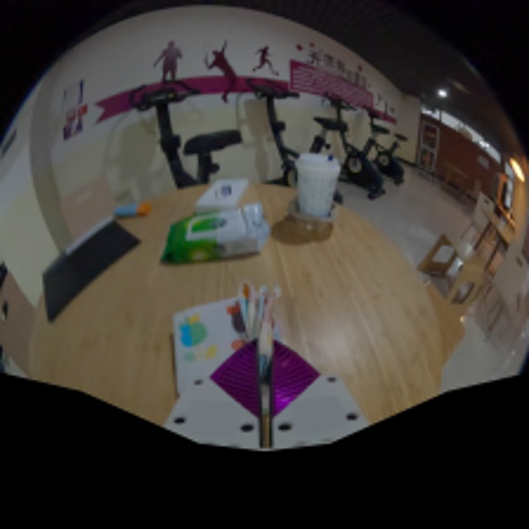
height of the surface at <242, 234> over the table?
About 1.5 inches
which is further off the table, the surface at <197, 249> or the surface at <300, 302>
The surface at <197, 249>
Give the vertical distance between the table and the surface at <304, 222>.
About 1.1 inches
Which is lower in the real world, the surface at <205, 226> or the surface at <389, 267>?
The surface at <389, 267>
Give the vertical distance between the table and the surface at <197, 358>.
About 1.2 inches
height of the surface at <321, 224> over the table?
About 1.1 inches
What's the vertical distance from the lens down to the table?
About 9.7 inches
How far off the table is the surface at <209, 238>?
About 1.5 inches
